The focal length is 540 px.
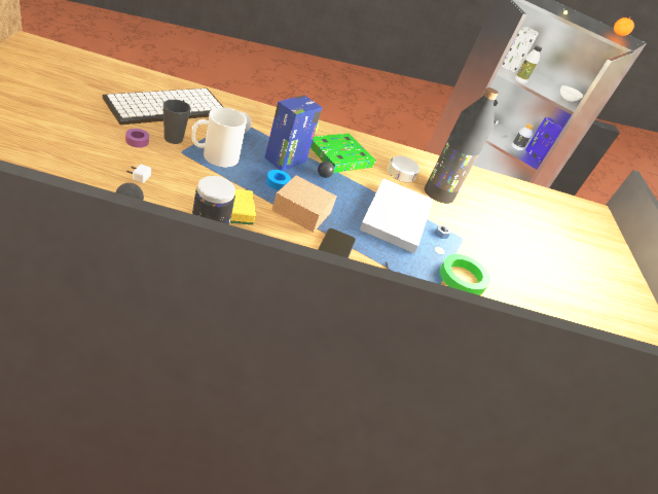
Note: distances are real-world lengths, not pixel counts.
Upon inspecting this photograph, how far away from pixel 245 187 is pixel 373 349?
61.6 centimetres

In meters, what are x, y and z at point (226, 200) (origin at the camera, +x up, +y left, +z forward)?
(0.092, 0.201, 1.061)

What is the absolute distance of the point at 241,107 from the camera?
155.6 cm

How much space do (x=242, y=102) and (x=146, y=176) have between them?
0.495 meters

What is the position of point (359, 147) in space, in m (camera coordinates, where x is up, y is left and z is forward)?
(0.276, -0.084, 1.516)

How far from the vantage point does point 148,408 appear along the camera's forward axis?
97.3 cm

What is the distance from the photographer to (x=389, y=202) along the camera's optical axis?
1357 millimetres

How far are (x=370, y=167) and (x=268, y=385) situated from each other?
0.786 meters

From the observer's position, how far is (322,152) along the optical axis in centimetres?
145.1

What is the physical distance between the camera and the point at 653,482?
37.50 inches

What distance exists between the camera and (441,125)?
2560 millimetres

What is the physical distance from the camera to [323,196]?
4.107ft

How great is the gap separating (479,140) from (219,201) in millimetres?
676

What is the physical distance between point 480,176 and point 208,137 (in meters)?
0.824

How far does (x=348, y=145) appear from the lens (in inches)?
59.32

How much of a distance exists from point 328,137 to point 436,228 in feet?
1.320

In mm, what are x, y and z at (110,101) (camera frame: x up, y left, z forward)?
(373, 560, 1369)

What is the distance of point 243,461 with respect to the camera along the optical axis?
106.0 centimetres
